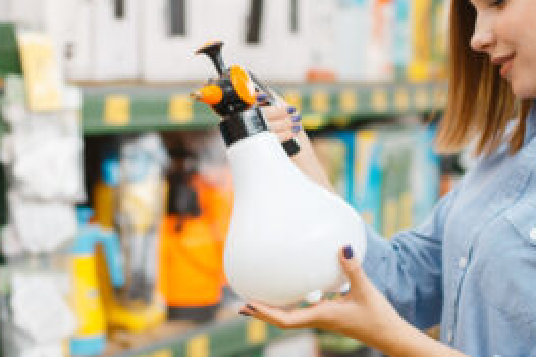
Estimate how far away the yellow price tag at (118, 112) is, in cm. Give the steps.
Endpoints: (116, 93), (116, 127)
True size ≈ 6.7 cm
Apparent size = 127 − 93 = 34 px
Focal length ≈ 1180 px
Distance from the camera = focal length × true size / apparent size = 1180 × 6.7 / 34 = 232.5 cm
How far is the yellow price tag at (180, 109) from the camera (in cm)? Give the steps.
Endpoints: (180, 93), (180, 125)
True size ≈ 6.7 cm
Apparent size = 125 − 93 = 32 px
Distance from the camera = focal length × true size / apparent size = 1180 × 6.7 / 32 = 247.1 cm
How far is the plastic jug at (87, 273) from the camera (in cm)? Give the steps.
Endpoints: (87, 207), (85, 356)
True size ≈ 30.6 cm
Apparent size = √((87 − 85)² + (356 − 207)²) = 149 px
Distance from the camera = focal length × true size / apparent size = 1180 × 30.6 / 149 = 242.3 cm
